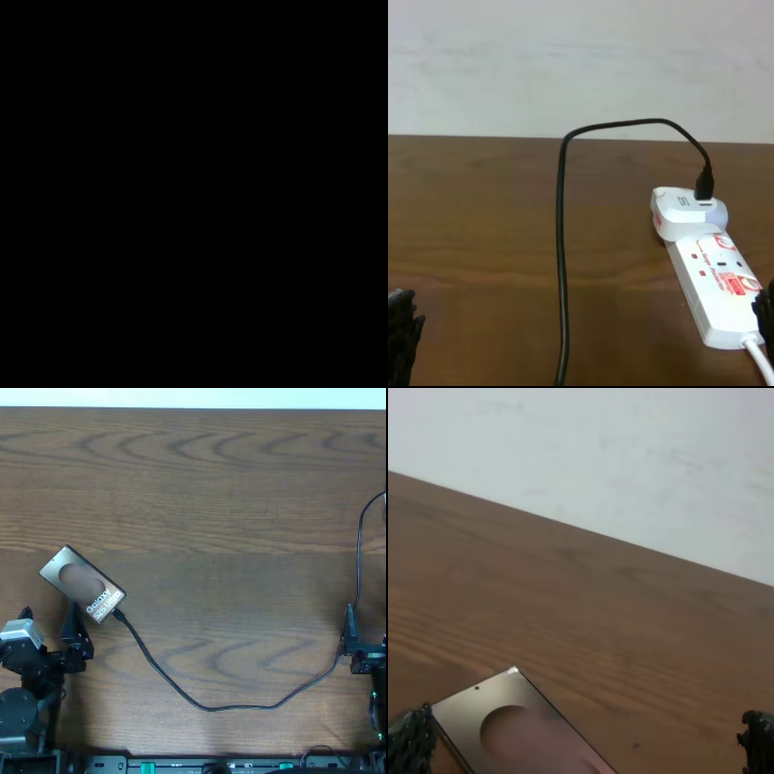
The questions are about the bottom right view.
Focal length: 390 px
<question>Tell me how to nudge the arm so it's aiming right at the phone at pixel (532, 746). Use a full sentence.</question>
<answer>Aiming the tool tip at the phone at pixel (532, 746) without moving forward requires 4.4 cm left and 13.6 cm down.</answer>
<question>What's the approach distance from the fingertips to the phone at pixel (532, 746)? Use a full sentence.</question>
<answer>Along the tool axis, the phone at pixel (532, 746) sits beyond the tool tip by 12.0 cm.</answer>
